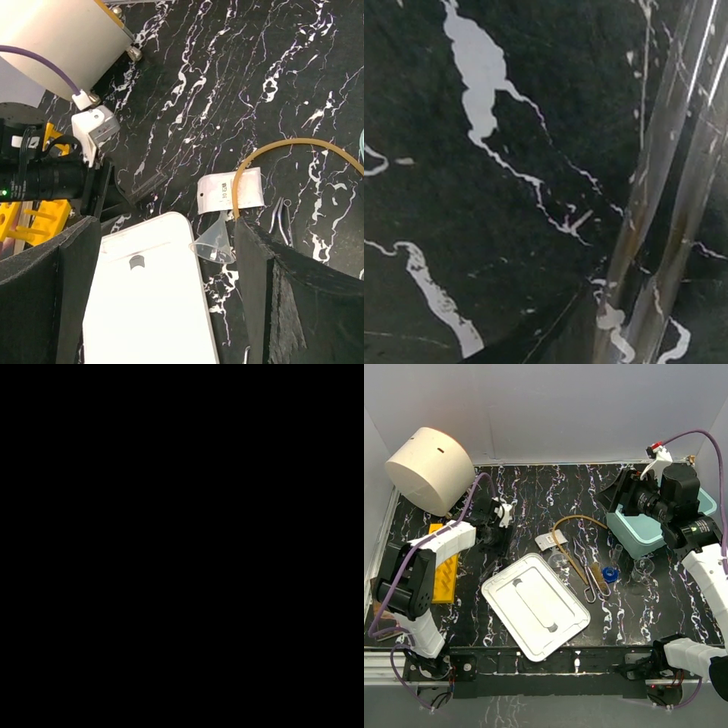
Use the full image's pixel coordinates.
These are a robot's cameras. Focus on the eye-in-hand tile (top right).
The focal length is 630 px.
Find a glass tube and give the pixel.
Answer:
[668,193]

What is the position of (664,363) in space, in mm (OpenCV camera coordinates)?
(33, 51, 173)

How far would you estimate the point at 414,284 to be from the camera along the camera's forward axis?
0.554 ft

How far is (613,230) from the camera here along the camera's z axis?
16.0cm

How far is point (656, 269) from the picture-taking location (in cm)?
16.3

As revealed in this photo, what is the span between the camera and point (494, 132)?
0.154 m

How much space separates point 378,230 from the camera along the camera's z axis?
0.164m

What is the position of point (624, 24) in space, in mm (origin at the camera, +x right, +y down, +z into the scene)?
(18, -35, 143)

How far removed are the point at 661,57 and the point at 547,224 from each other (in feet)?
0.162

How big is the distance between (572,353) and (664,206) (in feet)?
0.167

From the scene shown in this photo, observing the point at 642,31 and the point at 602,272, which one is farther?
the point at 602,272

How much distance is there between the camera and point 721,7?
0.459 ft

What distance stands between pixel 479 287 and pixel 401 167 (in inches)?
1.40

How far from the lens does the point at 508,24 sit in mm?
145

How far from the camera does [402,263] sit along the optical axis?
16.7 centimetres

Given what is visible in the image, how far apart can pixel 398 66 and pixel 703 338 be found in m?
0.103

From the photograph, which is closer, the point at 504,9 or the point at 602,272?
the point at 504,9
